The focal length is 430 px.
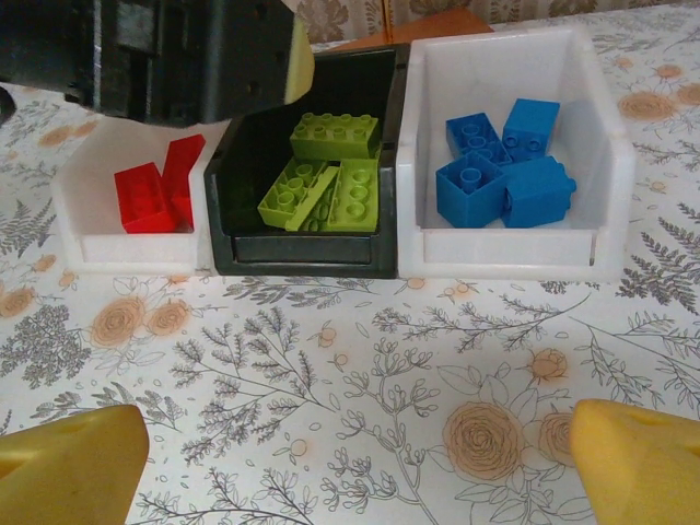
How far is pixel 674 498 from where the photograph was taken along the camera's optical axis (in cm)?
6.6

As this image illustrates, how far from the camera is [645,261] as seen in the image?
10.26 inches

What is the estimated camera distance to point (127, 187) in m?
0.32

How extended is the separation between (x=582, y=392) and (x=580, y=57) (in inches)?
8.16

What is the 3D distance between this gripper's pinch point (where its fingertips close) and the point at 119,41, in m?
0.14

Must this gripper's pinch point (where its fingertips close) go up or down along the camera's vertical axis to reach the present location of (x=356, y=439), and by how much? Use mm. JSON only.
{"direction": "down", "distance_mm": 60}

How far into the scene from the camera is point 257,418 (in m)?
0.25

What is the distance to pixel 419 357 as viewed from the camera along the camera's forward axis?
251 millimetres

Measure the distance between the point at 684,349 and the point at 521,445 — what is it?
0.340ft

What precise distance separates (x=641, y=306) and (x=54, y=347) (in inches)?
15.38

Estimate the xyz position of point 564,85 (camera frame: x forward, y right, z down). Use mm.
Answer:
(302, 151, -126)

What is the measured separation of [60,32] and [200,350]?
193 millimetres

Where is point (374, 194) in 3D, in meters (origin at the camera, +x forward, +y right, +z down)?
(0.293, 0.015, -0.047)

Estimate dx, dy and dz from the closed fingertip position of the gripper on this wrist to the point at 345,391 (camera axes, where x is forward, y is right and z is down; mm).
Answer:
(153, -6, 39)

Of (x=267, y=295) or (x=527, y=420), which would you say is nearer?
(x=527, y=420)

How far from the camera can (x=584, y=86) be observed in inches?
10.26

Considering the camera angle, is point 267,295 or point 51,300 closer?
point 267,295

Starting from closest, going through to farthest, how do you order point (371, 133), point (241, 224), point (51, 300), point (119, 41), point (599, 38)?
point (119, 41) < point (241, 224) < point (371, 133) < point (51, 300) < point (599, 38)

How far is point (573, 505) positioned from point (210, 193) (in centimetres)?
25.7

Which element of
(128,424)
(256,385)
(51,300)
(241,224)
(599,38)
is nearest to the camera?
(128,424)

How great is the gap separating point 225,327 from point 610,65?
1.330ft

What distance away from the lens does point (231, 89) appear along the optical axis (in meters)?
0.17

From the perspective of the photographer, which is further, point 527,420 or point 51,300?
point 51,300

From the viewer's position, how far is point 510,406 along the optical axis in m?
0.22

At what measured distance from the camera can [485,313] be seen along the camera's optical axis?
0.26 meters

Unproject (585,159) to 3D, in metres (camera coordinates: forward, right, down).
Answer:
(0.256, 0.141, -0.062)

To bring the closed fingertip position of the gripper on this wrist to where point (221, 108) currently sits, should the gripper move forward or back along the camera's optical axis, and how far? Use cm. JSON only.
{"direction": "forward", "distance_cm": 7.2}
